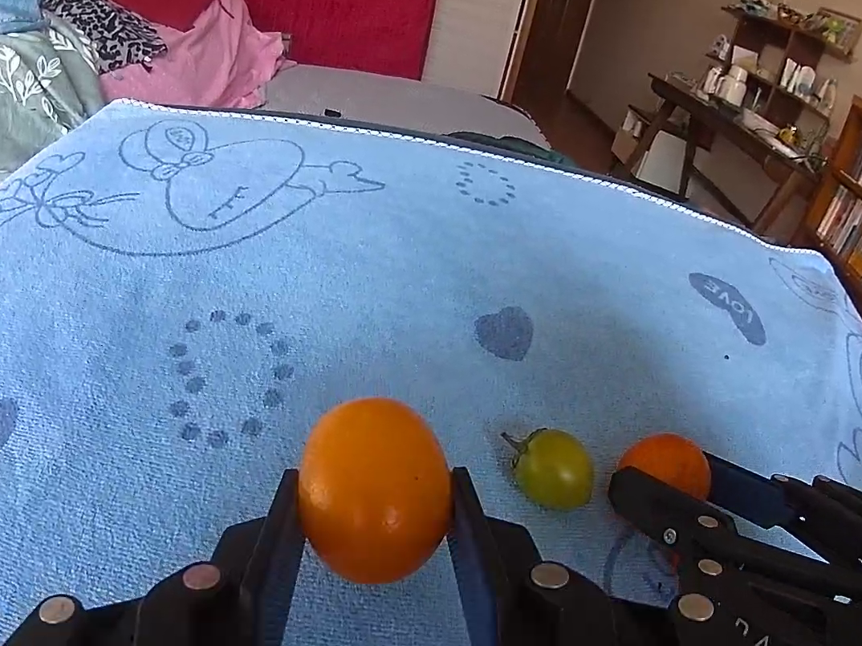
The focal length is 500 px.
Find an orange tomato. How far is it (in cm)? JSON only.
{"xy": [373, 465], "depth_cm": 10.2}
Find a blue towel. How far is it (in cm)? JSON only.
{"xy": [101, 382], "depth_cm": 17.1}
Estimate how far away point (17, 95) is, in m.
0.557
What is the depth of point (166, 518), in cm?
14.3
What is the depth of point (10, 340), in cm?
17.3
